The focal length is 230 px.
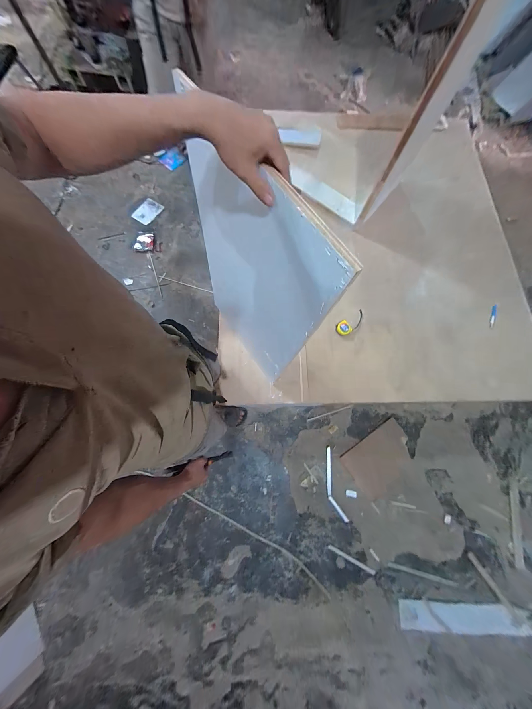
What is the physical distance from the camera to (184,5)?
104.4 cm

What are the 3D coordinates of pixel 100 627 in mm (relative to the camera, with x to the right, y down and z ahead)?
(-744, 1228, 1035)

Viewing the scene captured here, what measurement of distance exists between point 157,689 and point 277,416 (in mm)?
1245

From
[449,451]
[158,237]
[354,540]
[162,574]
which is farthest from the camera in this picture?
[158,237]

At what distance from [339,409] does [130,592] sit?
1.383 metres

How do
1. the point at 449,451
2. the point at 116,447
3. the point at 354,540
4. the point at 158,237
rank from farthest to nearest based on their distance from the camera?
the point at 158,237
the point at 449,451
the point at 354,540
the point at 116,447

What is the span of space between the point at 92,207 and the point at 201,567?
2498mm

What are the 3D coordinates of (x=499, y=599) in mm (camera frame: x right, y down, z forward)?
(1194, 1251, 1175)

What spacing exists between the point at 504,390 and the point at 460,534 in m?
0.808

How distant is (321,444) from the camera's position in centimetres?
135.0

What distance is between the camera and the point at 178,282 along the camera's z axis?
5.264 feet

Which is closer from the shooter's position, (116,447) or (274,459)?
(116,447)

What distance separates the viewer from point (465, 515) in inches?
51.68

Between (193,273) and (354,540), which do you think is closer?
(354,540)

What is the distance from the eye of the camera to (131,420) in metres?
0.261

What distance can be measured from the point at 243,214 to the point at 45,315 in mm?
439

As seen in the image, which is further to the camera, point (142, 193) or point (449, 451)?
point (142, 193)

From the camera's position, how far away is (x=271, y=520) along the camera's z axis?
1.243m

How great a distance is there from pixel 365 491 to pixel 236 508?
73.2 cm

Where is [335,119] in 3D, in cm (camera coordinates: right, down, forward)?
(47.2, -159.9, 156.8)

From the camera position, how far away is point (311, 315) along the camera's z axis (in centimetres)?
46.7

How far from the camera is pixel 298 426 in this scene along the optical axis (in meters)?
1.386

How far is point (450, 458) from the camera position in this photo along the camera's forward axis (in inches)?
54.40
